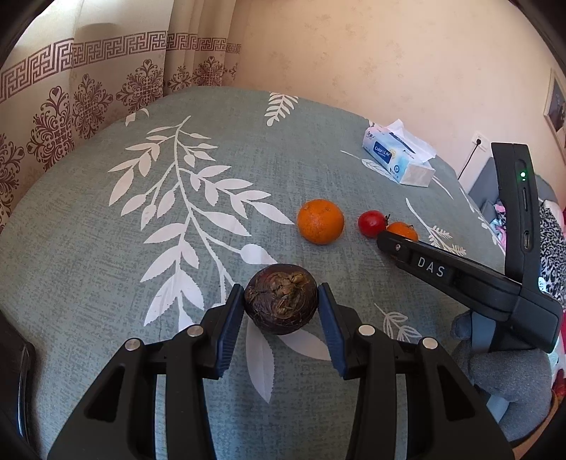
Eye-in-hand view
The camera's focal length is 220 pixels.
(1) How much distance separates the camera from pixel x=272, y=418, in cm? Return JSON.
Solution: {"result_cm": 8.9}
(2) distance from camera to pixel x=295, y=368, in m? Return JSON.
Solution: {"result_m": 0.114}
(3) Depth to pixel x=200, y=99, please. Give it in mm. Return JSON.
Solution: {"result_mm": 363}
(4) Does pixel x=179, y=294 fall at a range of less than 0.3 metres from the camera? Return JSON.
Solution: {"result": true}
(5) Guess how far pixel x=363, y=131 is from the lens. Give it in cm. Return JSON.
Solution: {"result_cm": 41.5}
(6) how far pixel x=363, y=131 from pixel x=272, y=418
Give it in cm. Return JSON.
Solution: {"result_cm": 49.7}
